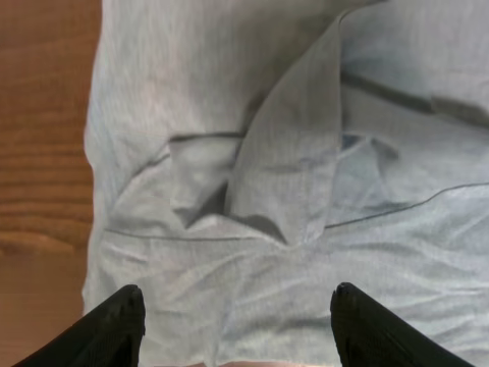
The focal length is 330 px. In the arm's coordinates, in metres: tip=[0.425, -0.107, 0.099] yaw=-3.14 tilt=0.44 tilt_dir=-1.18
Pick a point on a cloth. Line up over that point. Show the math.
Cloth: at (292, 181)
Going straight down, the gripper lands at: (267, 232)
Offset right in the picture ≈ 0.015 m
Offset up in the picture ≈ 0.030 m
Picture right, in the arm's axes = (cos(yaw), sin(yaw)) = (cos(-3.14), sin(-3.14)) = (-1.000, -0.002)
Picture up, in the arm's axes = (-sin(yaw), cos(yaw)) = (0.002, -1.000)
Move = offset right × picture right + offset up × picture up = 0.015 × (-1.000, -0.002) + 0.030 × (0.002, -1.000) = (-0.015, -0.030) m
New position = tip + move = (0.425, -0.107) + (-0.015, -0.030) = (0.410, -0.137) m
Distance to move = √((-0.015)² + (-0.030)²) = 0.034 m
Already lined up (within 0.02 m)? 0.034 ≥ 0.02, so no
